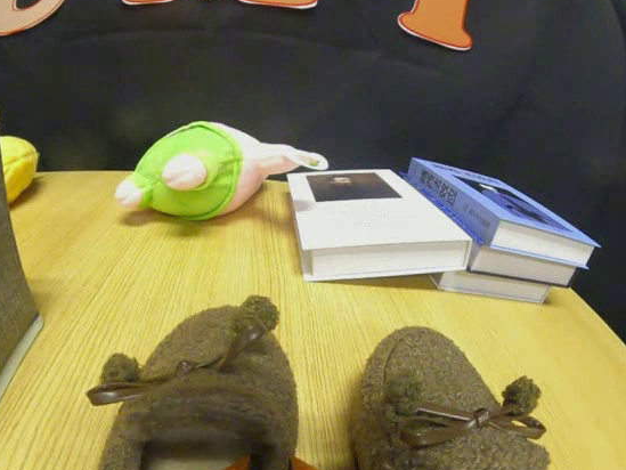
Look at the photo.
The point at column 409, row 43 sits 606 mm from the camera.
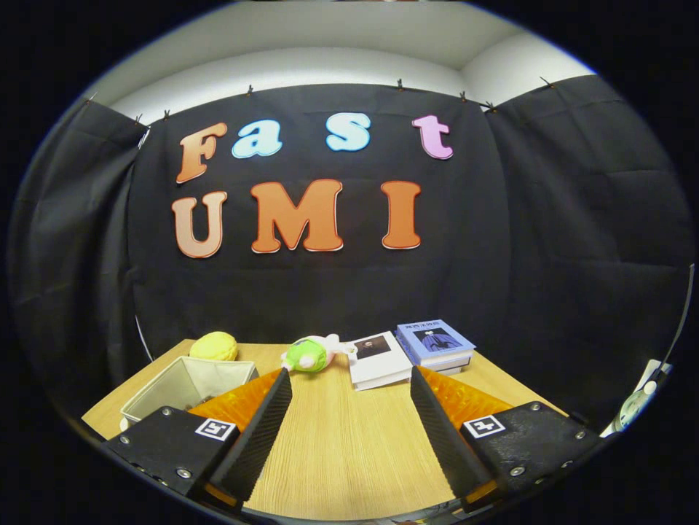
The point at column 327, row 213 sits 873 mm from the camera.
